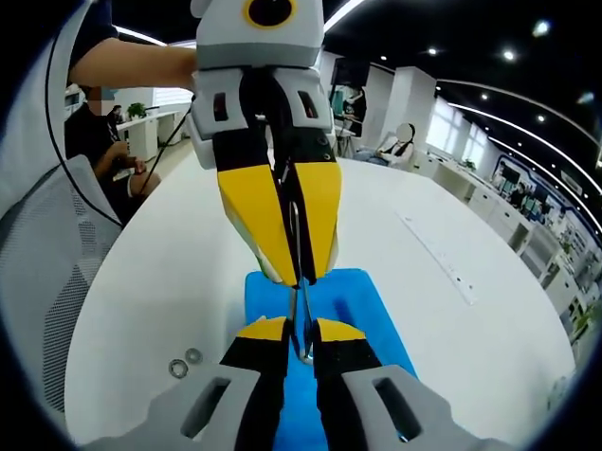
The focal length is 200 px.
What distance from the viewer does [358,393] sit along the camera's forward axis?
0.137 ft

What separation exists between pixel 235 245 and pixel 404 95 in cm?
453.3

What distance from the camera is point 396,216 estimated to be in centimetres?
44.8

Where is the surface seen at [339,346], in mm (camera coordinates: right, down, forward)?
(17, 53, 75)

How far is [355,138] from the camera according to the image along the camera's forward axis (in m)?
2.394

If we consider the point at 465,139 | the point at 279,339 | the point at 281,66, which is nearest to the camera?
the point at 279,339

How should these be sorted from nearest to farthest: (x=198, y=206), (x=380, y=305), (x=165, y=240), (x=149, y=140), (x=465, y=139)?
(x=380, y=305) < (x=165, y=240) < (x=198, y=206) < (x=149, y=140) < (x=465, y=139)

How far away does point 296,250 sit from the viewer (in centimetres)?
8.2

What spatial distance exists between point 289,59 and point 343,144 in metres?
2.465

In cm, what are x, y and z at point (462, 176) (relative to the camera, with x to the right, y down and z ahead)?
(234.1, -72.7, 216.6)

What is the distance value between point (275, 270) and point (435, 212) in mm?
641

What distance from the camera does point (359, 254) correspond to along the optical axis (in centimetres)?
30.5

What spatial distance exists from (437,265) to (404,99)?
14.194ft

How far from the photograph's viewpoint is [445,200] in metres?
0.689

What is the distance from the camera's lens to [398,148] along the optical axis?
7.204ft

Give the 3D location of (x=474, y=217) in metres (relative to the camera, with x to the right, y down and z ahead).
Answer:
(0.758, -0.040, 0.635)

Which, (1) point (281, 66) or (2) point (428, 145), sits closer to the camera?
(1) point (281, 66)

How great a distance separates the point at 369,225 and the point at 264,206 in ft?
1.130

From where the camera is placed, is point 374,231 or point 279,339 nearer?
point 279,339

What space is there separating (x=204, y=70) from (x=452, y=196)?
1092 mm

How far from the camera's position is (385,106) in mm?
3872

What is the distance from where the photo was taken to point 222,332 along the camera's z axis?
0.546ft

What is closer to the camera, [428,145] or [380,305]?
[380,305]
